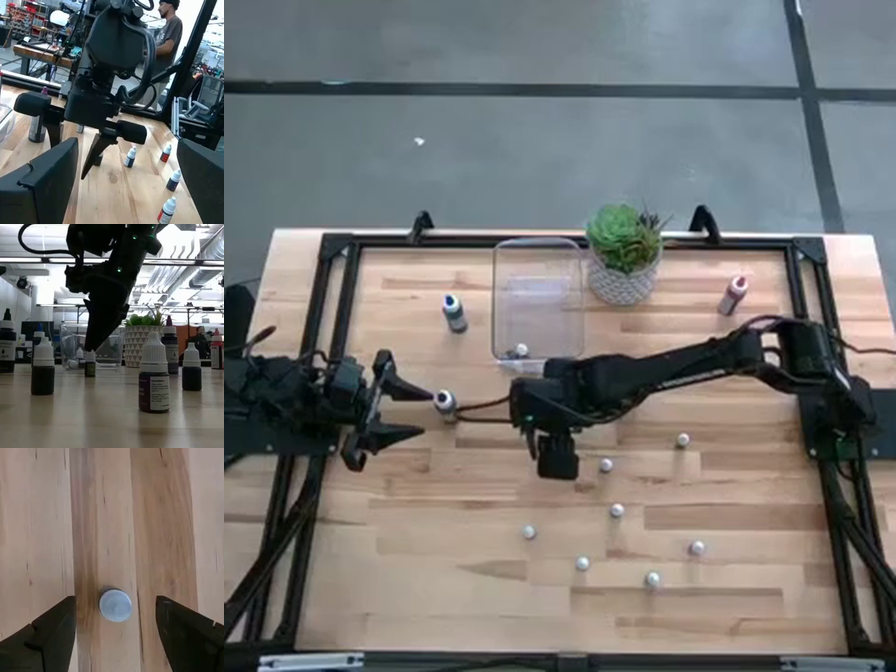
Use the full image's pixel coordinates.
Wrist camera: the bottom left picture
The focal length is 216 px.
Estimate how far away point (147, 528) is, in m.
0.155
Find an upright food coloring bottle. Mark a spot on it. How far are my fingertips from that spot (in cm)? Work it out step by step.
Where the fingertips would meet: pixel (117, 604), depth: about 10.9 cm
Upright food coloring bottle: pixel (115, 606), depth: about 14.7 cm
Forward = object depth - fingertip depth = 14.7 - 10.9 = 3.8 cm
Right of the fingertips: about 0.2 cm
Down from the fingertips: about 0.8 cm
Straight-line distance = sqrt(forward^2 + right^2 + down^2) = sqrt(3.8^2 + 0.2^2 + 0.8^2) = 3.9 cm
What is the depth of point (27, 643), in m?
0.062
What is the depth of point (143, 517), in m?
0.155
